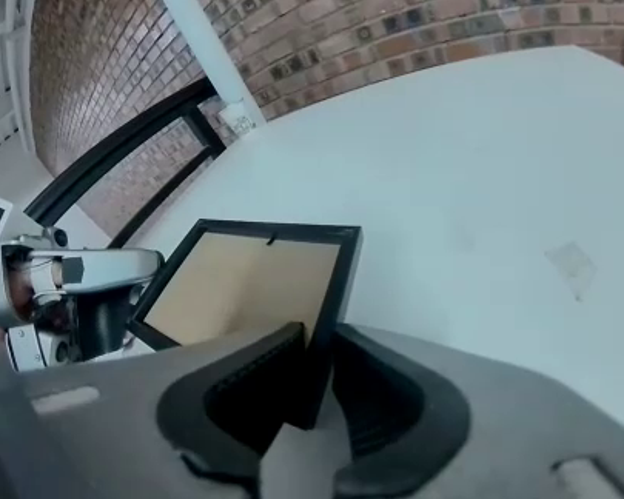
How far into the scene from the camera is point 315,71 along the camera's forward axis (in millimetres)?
610

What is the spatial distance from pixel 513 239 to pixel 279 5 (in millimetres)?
820

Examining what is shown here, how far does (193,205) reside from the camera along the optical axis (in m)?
0.371

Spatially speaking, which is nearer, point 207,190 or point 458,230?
point 458,230

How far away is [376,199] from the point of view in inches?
7.17

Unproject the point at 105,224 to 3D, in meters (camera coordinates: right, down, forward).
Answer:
(-3.796, -0.317, 3.470)

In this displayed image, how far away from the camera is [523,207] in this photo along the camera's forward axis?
4.42 inches

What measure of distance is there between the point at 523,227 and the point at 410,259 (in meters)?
0.071

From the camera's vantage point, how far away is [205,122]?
29.10 inches

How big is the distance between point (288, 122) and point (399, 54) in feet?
1.338

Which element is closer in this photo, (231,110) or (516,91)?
(516,91)

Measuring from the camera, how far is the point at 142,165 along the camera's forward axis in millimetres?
1425

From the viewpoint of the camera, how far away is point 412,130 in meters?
0.225

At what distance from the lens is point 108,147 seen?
1.543ft

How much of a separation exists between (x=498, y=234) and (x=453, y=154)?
0.096 metres

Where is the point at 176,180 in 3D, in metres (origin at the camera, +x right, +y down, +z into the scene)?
(-0.448, -0.212, 0.678)

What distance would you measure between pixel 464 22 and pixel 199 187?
774 mm

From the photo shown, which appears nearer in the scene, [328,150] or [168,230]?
[328,150]

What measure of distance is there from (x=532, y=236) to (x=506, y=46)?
701mm

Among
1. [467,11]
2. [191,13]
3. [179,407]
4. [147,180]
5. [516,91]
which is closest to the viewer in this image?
[179,407]

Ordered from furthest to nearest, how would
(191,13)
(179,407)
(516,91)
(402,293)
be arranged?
(191,13) > (516,91) > (402,293) > (179,407)

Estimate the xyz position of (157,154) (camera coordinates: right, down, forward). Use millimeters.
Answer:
(-1003, -575, 1257)

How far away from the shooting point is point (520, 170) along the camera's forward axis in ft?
0.419
